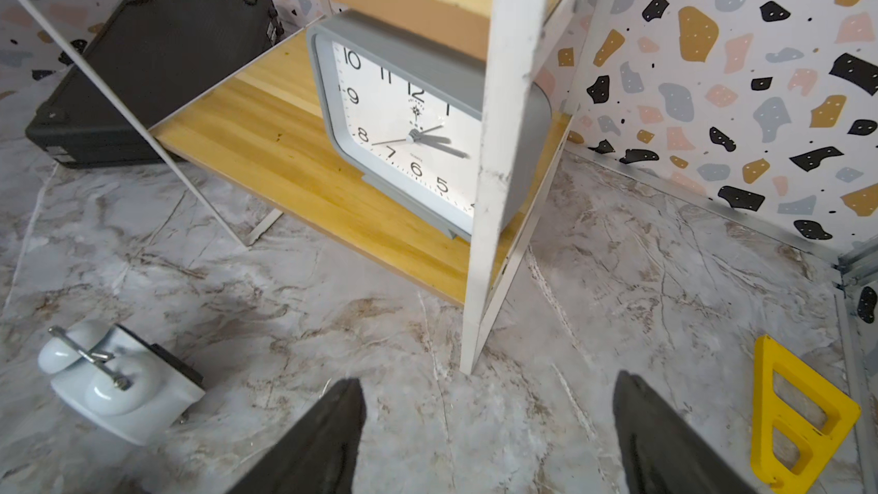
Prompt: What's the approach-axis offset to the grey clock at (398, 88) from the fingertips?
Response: Approximately 6 in.

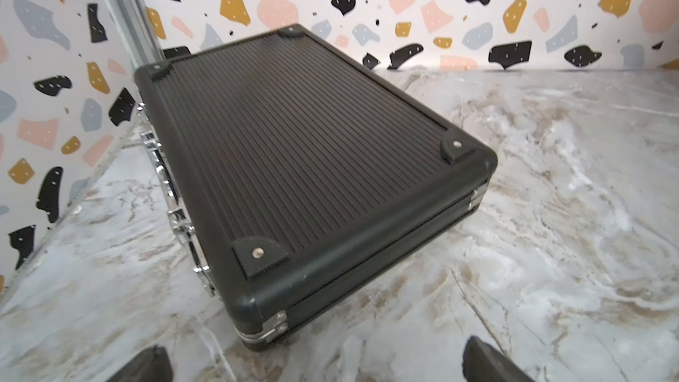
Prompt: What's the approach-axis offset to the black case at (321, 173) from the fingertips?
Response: Approximately 5 in.

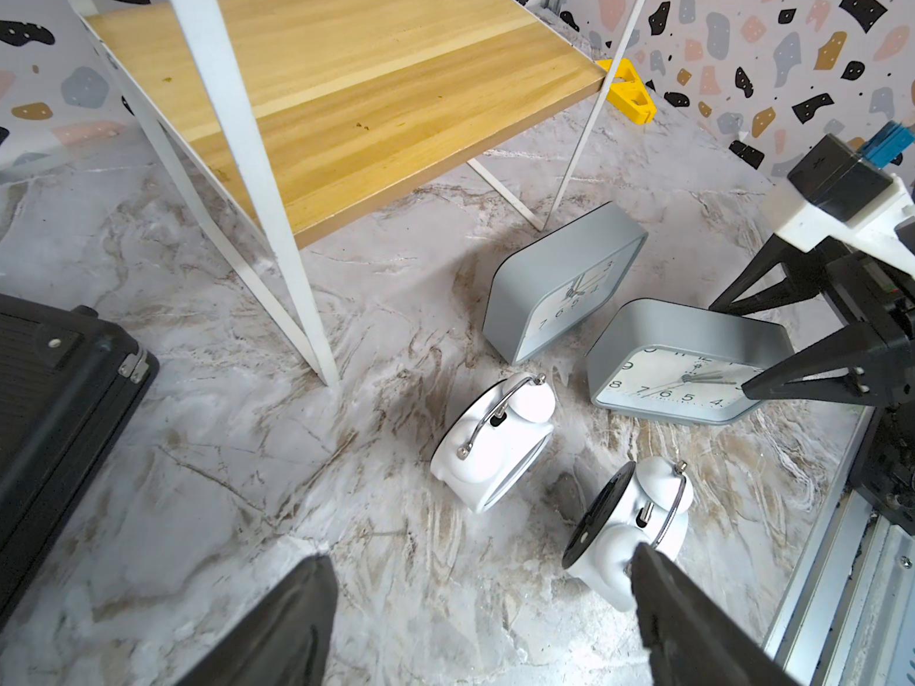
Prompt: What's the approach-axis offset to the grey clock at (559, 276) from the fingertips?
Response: Approximately 9 in.

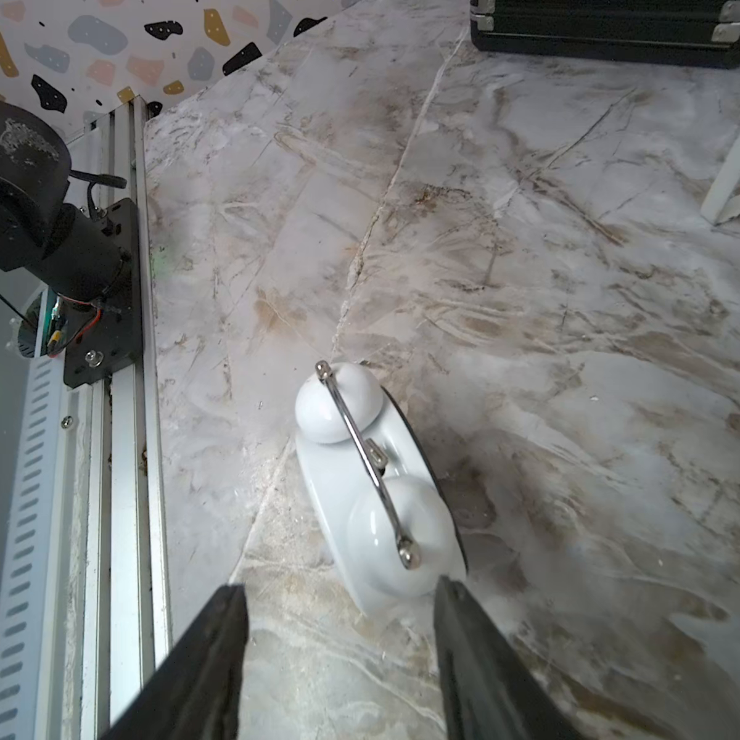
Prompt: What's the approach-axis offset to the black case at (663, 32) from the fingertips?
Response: Approximately 12 in.

